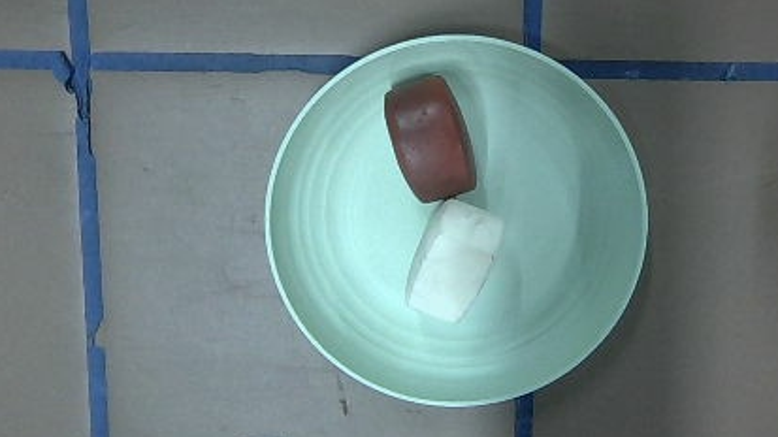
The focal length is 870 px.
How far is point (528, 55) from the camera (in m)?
0.44
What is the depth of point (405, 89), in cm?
44.0
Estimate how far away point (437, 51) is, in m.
0.45
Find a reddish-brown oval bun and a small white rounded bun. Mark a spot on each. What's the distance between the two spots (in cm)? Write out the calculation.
Reddish-brown oval bun: at (432, 136), depth ≈ 43.2 cm
Small white rounded bun: at (453, 260), depth ≈ 43.3 cm
Offset in the image plane ≈ 6.2 cm
Depth offset = 43.3 − 43.2 = 0.1 cm
Total distance = √(offset in the image plane² + depth offset²) = √(6.2² + 0.1²) = 6.2 cm
